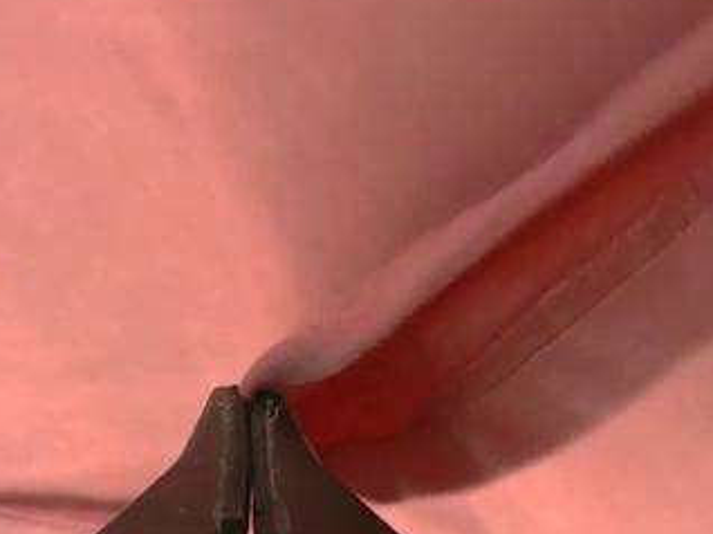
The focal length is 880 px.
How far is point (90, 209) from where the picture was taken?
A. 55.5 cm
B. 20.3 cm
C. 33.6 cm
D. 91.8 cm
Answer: B.
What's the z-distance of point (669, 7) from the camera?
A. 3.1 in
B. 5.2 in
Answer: B.
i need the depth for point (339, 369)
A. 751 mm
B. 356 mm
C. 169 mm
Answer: C.
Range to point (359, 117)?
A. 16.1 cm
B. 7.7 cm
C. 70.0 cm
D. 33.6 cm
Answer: A.
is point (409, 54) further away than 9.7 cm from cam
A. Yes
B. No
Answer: A.
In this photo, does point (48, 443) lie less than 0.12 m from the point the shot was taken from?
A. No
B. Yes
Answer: A.
